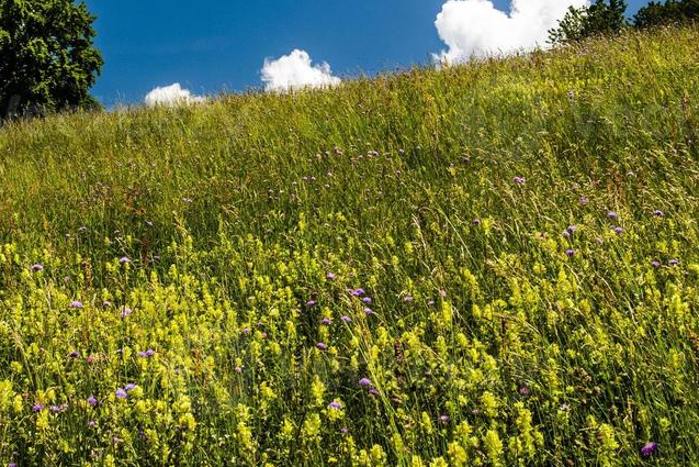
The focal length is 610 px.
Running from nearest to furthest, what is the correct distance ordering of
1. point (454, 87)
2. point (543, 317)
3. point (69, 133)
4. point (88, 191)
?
point (543, 317), point (88, 191), point (454, 87), point (69, 133)

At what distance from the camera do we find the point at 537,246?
11.6 ft

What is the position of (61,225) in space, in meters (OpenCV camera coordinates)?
(-2.59, -0.09, 5.24)

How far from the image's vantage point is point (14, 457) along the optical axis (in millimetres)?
2362

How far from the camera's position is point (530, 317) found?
2.91 metres

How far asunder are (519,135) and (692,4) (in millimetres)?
43393

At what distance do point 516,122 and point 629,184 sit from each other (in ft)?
5.65

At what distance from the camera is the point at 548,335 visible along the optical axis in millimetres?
2834

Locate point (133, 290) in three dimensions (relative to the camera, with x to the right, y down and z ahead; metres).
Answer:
(-1.30, 0.32, 3.58)

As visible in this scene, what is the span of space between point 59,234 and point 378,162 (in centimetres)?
284

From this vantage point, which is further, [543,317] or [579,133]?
[579,133]

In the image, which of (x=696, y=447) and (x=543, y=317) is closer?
(x=696, y=447)

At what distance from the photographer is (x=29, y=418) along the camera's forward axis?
2476mm

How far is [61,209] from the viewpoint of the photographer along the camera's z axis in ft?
18.1

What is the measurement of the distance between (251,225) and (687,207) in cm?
280

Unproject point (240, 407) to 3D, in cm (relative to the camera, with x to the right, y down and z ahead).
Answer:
(-41, 60, 227)

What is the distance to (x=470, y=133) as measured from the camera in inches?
223

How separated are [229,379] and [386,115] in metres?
4.46

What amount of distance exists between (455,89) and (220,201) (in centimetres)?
344

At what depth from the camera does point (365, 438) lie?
2.39 m

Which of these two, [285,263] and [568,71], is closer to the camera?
[285,263]

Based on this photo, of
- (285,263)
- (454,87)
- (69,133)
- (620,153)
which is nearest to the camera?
(285,263)

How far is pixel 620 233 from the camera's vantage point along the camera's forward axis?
342 cm
